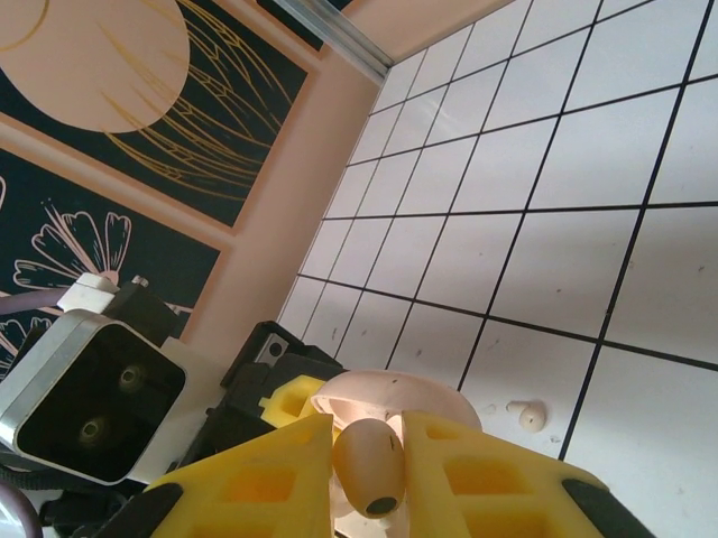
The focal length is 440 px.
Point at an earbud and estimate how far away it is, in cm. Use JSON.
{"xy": [532, 419], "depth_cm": 30.2}
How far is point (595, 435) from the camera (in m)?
0.268
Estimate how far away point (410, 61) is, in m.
0.727
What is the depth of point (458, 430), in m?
0.079
